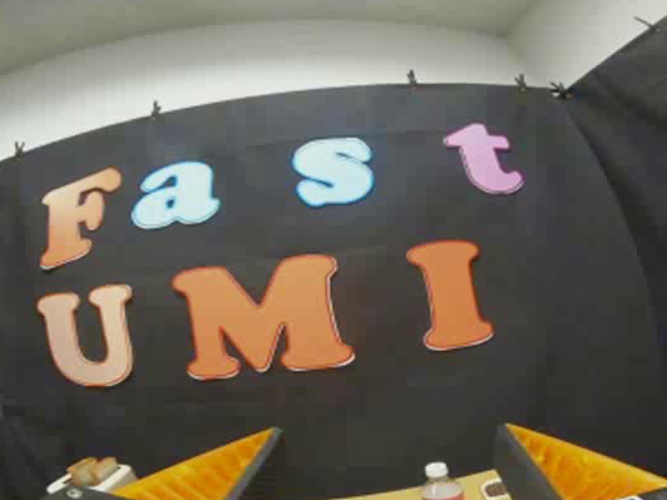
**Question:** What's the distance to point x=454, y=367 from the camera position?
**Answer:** 31.5 inches

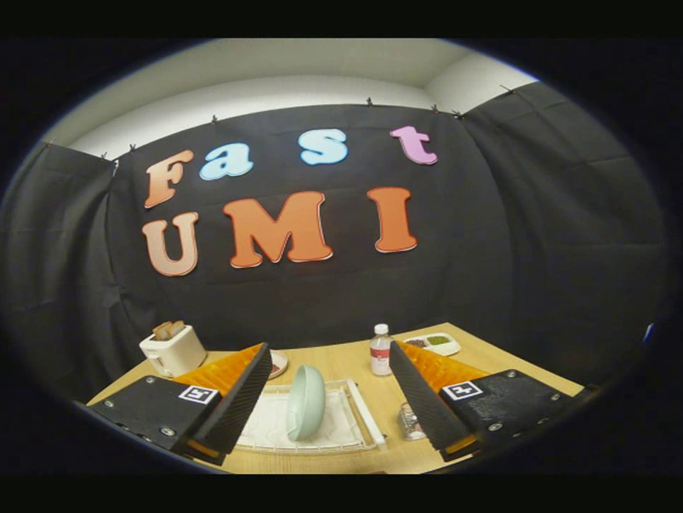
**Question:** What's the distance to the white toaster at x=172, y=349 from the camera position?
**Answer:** 18.8 inches

